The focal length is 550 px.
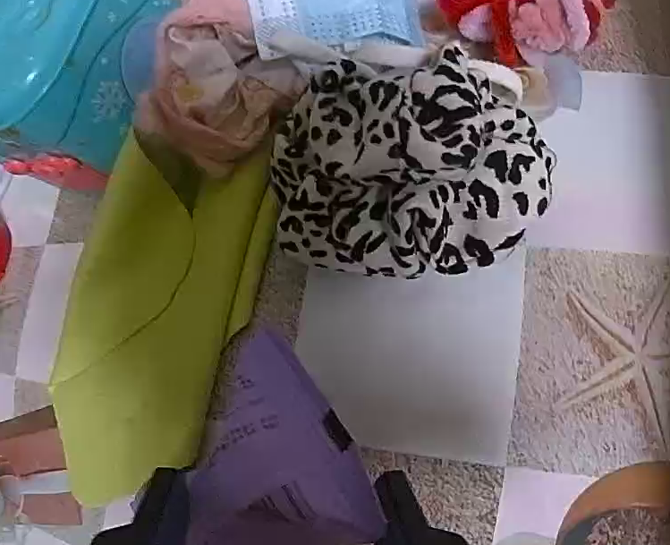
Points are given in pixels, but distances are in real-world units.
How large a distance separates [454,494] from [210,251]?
107mm

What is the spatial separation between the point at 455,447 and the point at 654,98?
124mm

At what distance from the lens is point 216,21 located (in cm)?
15.6

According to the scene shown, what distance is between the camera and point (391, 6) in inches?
6.39

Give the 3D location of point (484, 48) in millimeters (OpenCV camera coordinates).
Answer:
(52, -77, 173)

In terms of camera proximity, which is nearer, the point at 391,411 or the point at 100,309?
the point at 391,411

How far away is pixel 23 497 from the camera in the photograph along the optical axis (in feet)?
0.621

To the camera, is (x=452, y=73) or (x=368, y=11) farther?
(x=368, y=11)

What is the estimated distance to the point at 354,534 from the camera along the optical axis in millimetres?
104

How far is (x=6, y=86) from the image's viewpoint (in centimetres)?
12.8

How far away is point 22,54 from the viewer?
5.05 inches

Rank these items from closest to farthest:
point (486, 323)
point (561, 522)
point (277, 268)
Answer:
point (561, 522), point (486, 323), point (277, 268)

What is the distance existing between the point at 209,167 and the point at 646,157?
13.8 centimetres

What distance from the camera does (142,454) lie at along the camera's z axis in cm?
17.0

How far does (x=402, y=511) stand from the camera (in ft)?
0.318

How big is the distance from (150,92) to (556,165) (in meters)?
0.125

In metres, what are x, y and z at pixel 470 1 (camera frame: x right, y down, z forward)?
(0.045, -0.089, 0.161)

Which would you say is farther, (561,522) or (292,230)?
(292,230)

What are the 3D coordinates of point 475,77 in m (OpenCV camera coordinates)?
(0.038, -0.052, 0.136)

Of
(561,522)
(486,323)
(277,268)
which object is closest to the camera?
(561,522)

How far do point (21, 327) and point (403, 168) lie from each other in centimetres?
18.5

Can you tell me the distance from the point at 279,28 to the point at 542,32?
0.080 meters

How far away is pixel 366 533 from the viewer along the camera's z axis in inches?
4.03
